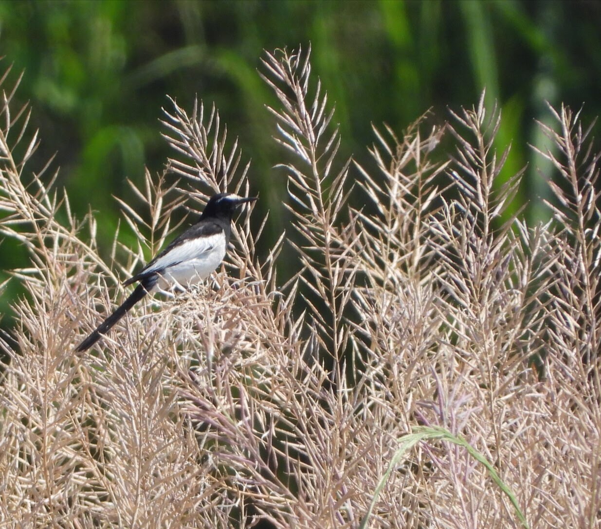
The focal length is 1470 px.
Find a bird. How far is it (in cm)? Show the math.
Location: (179, 259)
Endpoints: (77, 351), (255, 198)
Size in pixels = sqrt((255 - 77)**2 + (351 - 198)**2) = 235 px
Actual size ~ 20.0 cm
Depth = focal length * actual size / size in pixels = 1470 * 20.0 / 235 = 125.1 cm
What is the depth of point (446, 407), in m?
0.691
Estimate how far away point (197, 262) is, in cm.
123.1
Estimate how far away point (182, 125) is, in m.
0.815
